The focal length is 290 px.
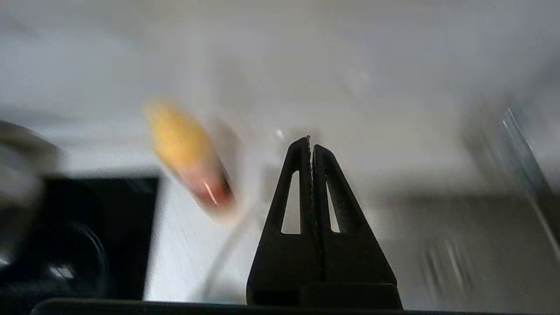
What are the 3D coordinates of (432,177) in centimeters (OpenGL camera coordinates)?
(24.7, -2.7, -46.6)

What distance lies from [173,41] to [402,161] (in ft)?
1.27

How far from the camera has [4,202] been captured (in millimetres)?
382

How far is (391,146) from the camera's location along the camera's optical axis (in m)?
0.49

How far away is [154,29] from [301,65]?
17.7 cm

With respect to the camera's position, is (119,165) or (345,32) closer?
(345,32)

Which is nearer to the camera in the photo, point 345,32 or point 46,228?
point 345,32

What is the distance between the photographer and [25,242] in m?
0.42

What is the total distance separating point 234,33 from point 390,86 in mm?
226

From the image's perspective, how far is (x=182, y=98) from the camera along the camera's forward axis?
422 mm

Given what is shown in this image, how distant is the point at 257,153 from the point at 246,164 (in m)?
0.03

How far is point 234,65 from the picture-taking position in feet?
1.20

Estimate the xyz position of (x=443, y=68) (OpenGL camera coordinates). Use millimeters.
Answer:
(210, 121, -368)

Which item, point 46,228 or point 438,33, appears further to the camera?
point 46,228

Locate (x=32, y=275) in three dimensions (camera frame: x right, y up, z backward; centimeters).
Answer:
(-35.4, -16.3, -39.9)

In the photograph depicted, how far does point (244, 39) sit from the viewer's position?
1.076 ft

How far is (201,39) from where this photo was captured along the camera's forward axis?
0.33 metres

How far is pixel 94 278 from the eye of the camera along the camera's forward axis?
0.40 m

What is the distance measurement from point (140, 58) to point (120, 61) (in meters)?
0.03

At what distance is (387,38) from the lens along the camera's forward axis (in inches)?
12.91

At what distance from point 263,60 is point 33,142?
0.42 m
